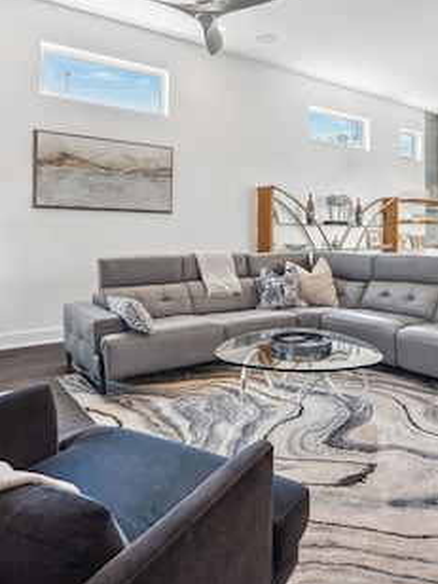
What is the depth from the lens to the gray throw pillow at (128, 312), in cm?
361.5
